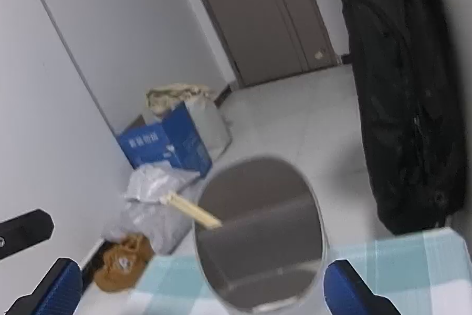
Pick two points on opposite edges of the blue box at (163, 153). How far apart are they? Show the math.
Real span ≈ 34.6 cm
Edges: (135, 168), (199, 136)
Apparent span = sqrt((199 - 135)^2 + (168 - 136)^2) = 72 px
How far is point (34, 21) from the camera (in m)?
1.160
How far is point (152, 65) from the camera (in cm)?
184.5
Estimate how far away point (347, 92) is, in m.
1.768
